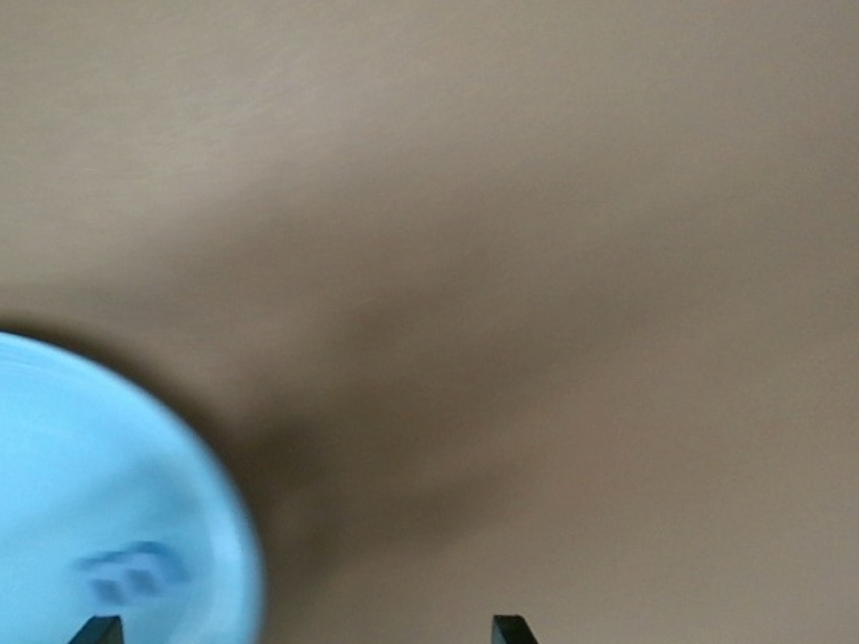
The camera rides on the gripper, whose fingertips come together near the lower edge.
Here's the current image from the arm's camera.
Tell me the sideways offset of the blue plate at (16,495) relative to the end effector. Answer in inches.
4.5 in left
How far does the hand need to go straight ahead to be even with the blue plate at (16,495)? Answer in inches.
~2.8 in
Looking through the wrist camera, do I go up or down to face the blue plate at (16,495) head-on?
Up
